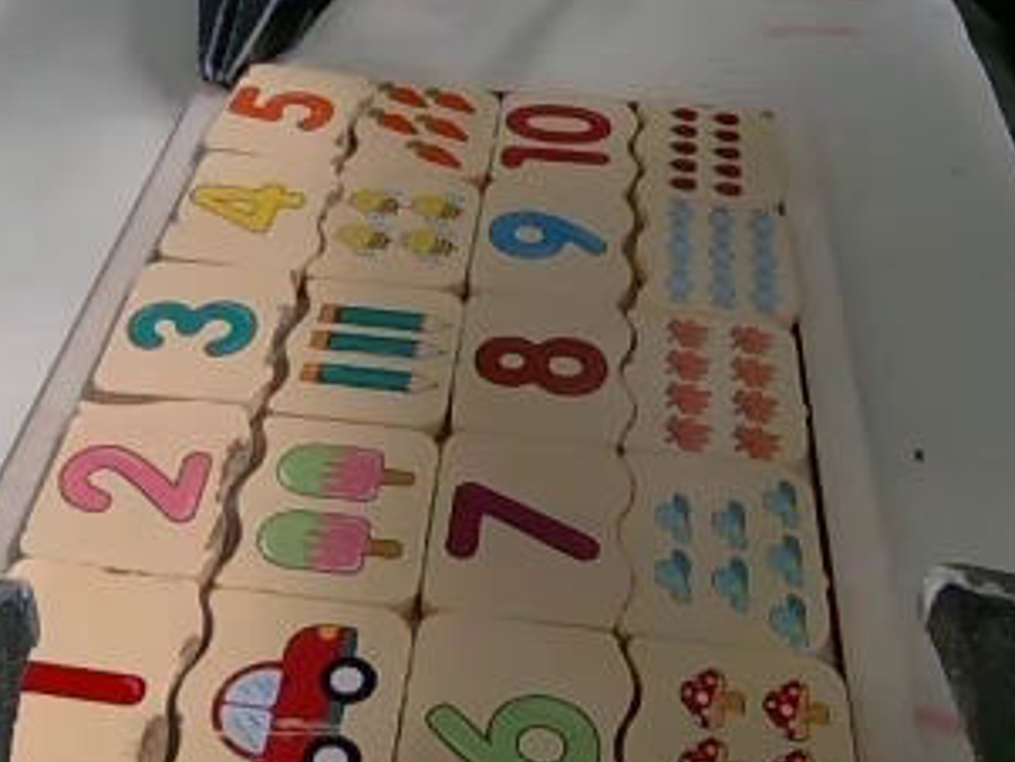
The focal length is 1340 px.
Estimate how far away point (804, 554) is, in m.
0.191
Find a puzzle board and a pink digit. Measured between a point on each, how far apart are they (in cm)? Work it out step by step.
Puzzle board: pixel (450, 402), depth ≈ 21.2 cm
Pink digit: pixel (173, 500), depth ≈ 19.6 cm
Offset across the image ≈ 4.4 cm
Depth offset = 21.2 - 19.6 = 1.6 cm
Distance = √(offset across the image² + depth offset²) = √(4.4² + 1.6²) = 4.7 cm
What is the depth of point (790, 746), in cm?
16.7
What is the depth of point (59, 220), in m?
0.252
